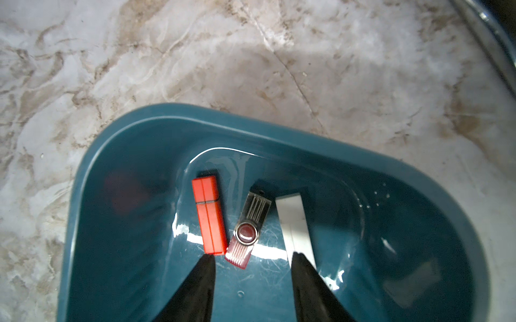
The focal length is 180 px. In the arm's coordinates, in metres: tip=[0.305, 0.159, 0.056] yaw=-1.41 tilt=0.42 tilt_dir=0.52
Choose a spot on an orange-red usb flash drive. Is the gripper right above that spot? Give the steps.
Orange-red usb flash drive: pixel (205, 185)
Spot straight below the gripper: (262, 235)
Offset right in the picture ≈ -0.042 m
Offset up in the picture ≈ 0.031 m
Picture right, in the arm's axes = (cos(yaw), sin(yaw)) = (cos(-1.41), sin(-1.41)) = (0.160, -0.987)
Picture up, in the arm's axes = (-sin(yaw), cos(yaw)) = (0.987, 0.160)
Move = offset right * picture right + offset up * picture up = -0.042 * (0.160, -0.987) + 0.031 * (0.987, 0.160) = (0.024, 0.046) m
Target = tip + move = (0.305, 0.159) + (0.024, 0.046) = (0.329, 0.205) m
Length of the move = sqrt(0.024^2 + 0.046^2) = 0.052 m
Lined up (within 0.02 m)? 0.052 >= 0.02, so no
